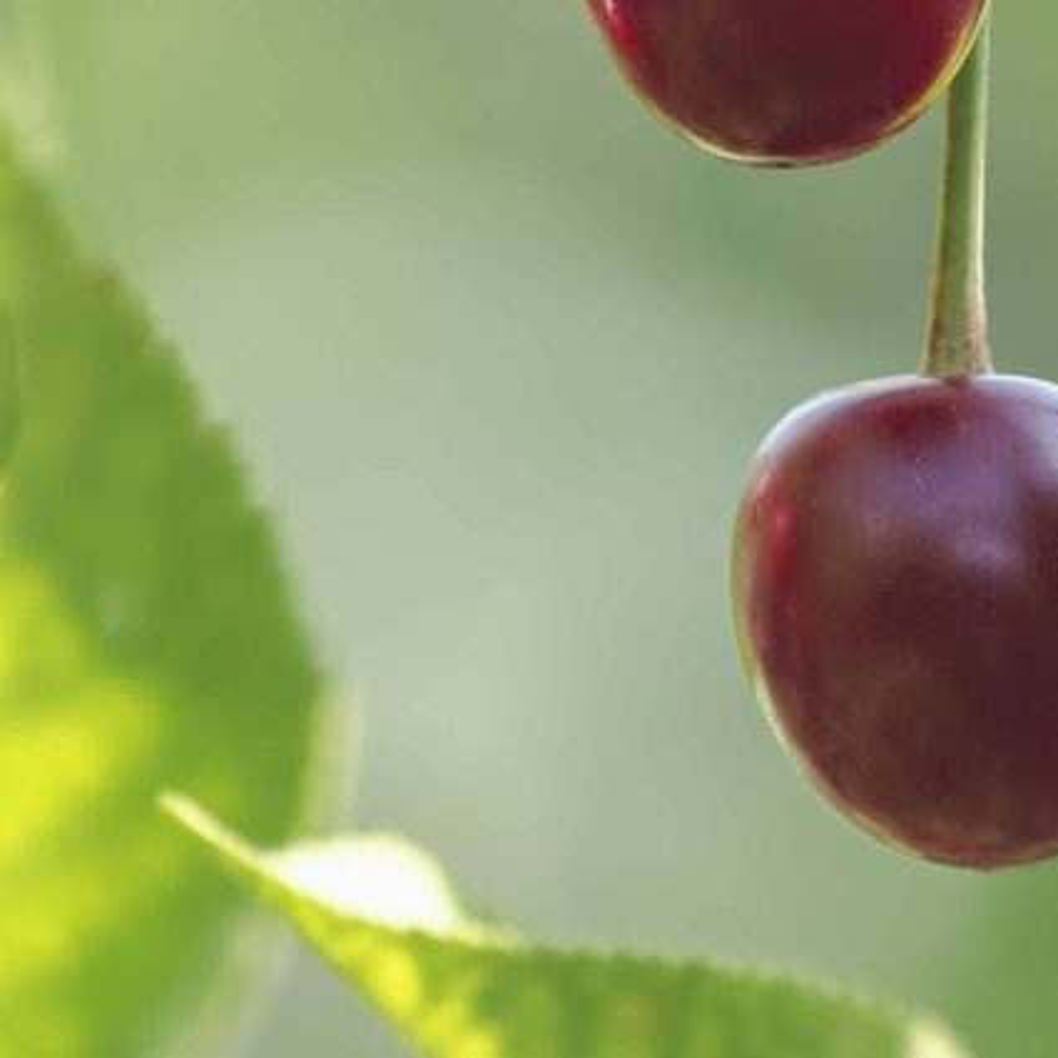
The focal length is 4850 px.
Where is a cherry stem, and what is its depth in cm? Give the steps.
Location: (962, 232)
Edges: (954, 377), (982, 26)
Apparent size = sqrt((982 - 954)^2 + (377 - 26)^2) = 352 px
Physical size ≈ 1.5 cm
Distance = focal length * physical size / apparent size = 4850 * 1.5 / 352 = 20.7 cm
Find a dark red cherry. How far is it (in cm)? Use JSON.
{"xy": [967, 611], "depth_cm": 20.4}
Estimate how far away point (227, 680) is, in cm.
22.0
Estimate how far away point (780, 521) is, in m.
0.208
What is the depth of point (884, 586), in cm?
20.5
